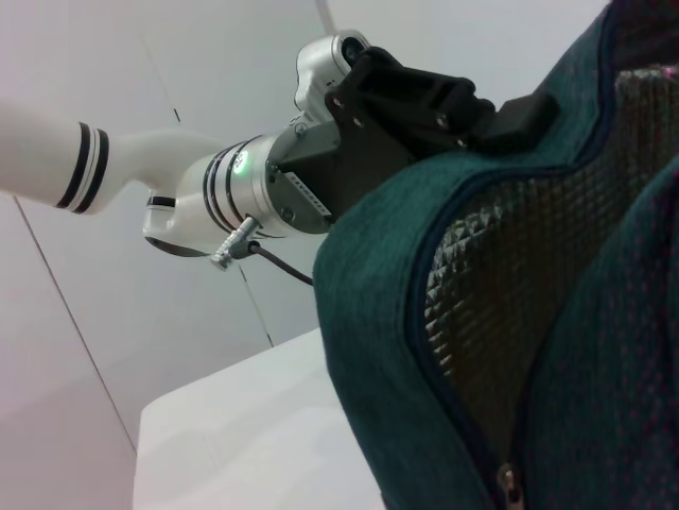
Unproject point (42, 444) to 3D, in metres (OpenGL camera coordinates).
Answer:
(-0.644, -0.396, -1.374)

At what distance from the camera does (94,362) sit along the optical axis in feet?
4.46

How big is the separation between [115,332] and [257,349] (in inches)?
11.75

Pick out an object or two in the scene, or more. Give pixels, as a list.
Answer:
- bag [594, 320]

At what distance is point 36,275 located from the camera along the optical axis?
1305mm

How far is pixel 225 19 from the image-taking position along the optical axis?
1271 millimetres

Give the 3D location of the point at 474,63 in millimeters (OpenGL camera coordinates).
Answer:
(171, 260, -863)

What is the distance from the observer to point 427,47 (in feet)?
3.14

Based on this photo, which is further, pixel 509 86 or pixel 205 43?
pixel 205 43

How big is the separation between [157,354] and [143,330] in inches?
2.34

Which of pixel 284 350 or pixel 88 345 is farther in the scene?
pixel 88 345

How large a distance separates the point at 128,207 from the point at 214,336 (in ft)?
1.07

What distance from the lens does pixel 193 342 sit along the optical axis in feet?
4.57

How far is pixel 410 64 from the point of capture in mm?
1027

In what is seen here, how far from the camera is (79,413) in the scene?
1377mm

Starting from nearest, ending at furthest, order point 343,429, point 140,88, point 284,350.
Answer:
1. point 343,429
2. point 284,350
3. point 140,88

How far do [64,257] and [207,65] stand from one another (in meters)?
0.48

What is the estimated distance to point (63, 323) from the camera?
4.376ft
